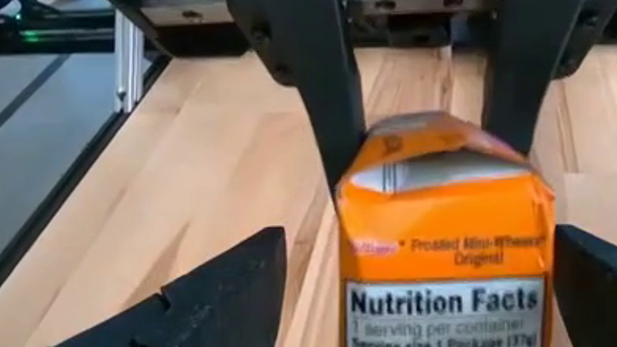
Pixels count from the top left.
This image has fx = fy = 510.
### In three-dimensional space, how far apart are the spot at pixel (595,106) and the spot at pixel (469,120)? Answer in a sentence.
My estimate is 10.8 cm.

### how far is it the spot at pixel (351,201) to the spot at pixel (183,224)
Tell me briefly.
Estimated: 34.2 cm.

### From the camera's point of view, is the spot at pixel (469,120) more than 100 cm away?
no

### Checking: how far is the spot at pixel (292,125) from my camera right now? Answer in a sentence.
The spot at pixel (292,125) sits about 47.6 cm away.

